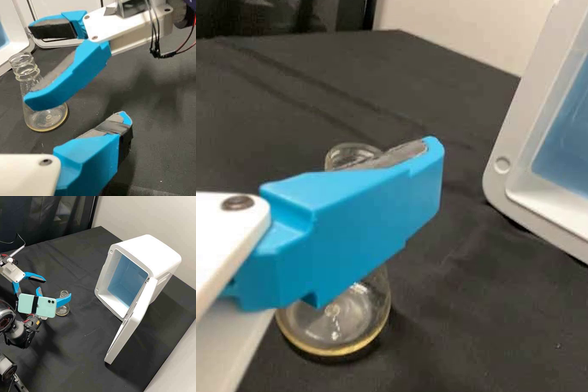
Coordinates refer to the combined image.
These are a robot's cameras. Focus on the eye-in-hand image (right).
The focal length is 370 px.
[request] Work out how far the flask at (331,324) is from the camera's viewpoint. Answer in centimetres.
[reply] 25.2 cm.
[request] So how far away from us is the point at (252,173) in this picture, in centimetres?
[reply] 40.5 cm.
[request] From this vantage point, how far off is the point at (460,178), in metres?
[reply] 0.477 m.
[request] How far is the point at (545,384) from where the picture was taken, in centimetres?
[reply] 26.2 cm.
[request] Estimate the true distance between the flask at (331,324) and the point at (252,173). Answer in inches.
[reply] 8.5 in.
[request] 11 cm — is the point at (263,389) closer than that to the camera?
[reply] No.
